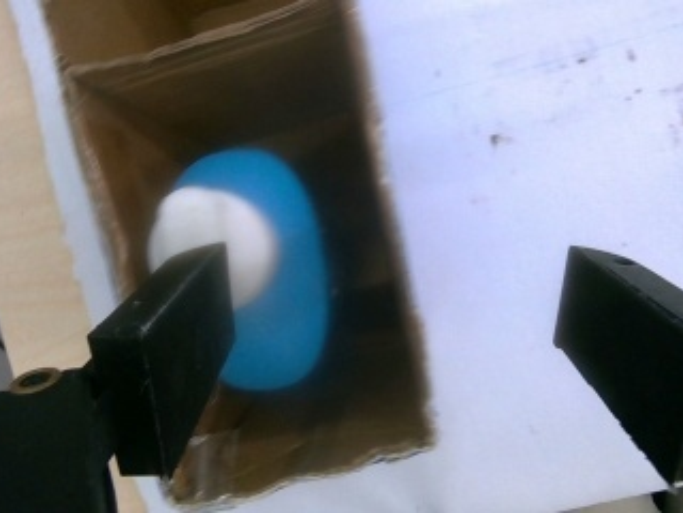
the surface at [218, 97] or the surface at [453, 184] nearer to camera
Answer: the surface at [218, 97]
Depth to the surface at [673, 22], please. Roughly is fine.
Answer: roughly 12 inches
The surface at [39, 304] or the surface at [297, 189], which one's closer?
Answer: the surface at [297, 189]
Let me know the depth of the surface at [291, 154]. Roughly is fine.
Answer: roughly 12 inches
How far away does the surface at [609, 492] sit from the point where this was shot? Roughly is fine.
Answer: roughly 12 inches
If I drew a straight line from the surface at [218, 97] to the surface at [297, 189], how long would it be? Roughly is fine.
Answer: roughly 3 inches
